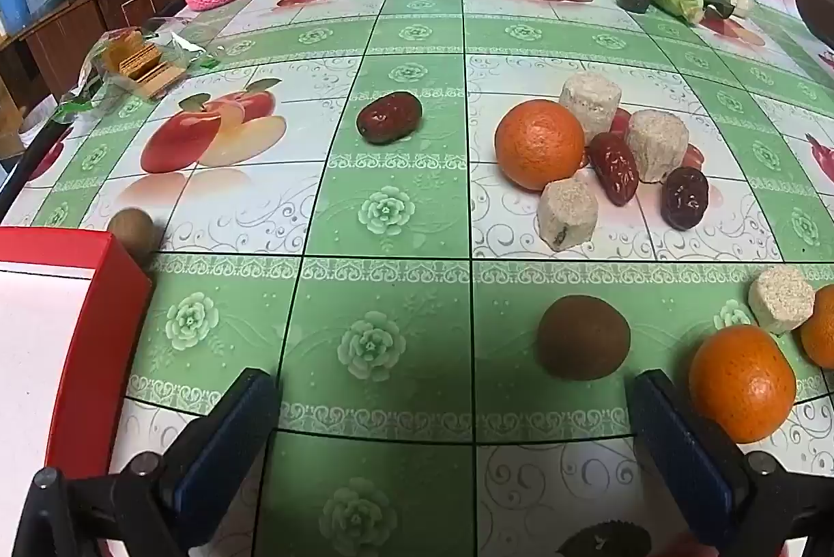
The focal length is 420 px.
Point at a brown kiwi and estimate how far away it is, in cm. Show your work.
Position in the image: (581, 337)
Edge pixels: (582, 294), (582, 381)
Size in the image = 381 - 294 = 87 px
Actual size ≈ 2.3 cm
Distance from the camera = focal length × actual size / size in the image = 420 × 2.3 / 87 = 11.1 cm
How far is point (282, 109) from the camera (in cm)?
19.0
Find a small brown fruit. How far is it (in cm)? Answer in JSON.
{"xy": [128, 232], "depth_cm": 12.3}
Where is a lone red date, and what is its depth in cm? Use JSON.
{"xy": [390, 116], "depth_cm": 16.1}
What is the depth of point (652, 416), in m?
0.092
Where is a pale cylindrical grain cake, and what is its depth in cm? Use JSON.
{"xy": [781, 298], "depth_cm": 11.3}
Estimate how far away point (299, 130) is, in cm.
17.9
